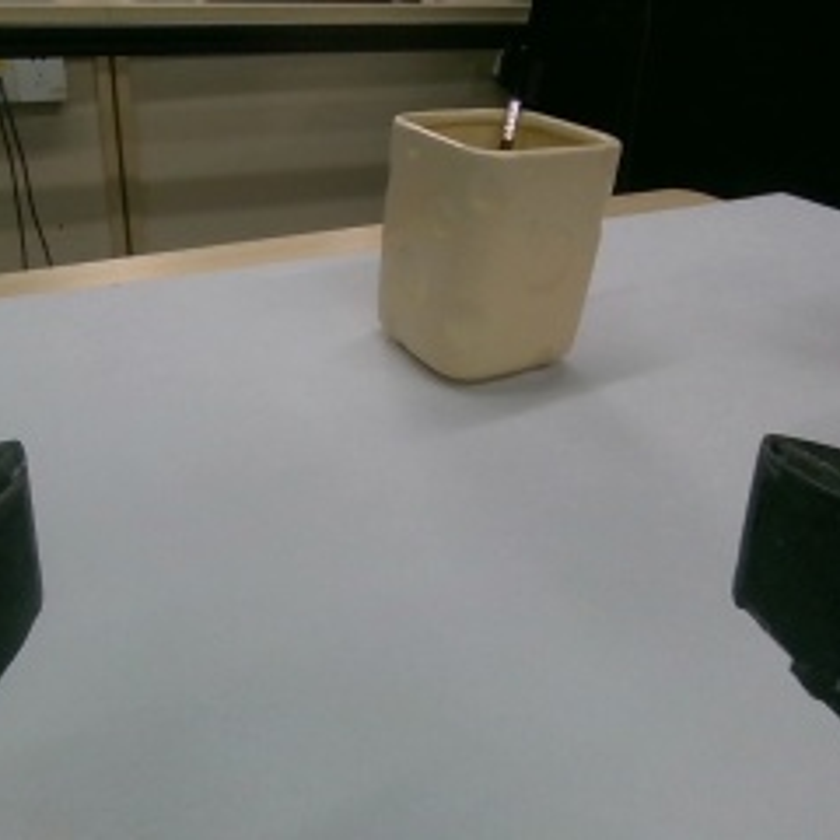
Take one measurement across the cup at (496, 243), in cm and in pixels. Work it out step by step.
True span ≈ 9.9 cm
Opposite edges: (382, 234), (598, 252)
Span in pixels = √((598 − 382)² + (252 − 234)²) = 217 px
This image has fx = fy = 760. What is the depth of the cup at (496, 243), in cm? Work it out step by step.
Depth = focal length × true span / span in pixels = 760 × 9.9 / 217 = 34.7 cm
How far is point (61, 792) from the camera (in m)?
0.183
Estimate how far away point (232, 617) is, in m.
0.232
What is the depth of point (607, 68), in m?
1.401
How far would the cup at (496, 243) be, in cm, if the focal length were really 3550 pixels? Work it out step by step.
Depth = focal length × true span / span in pixels = 3550 × 9.9 / 217 = 162.0 cm
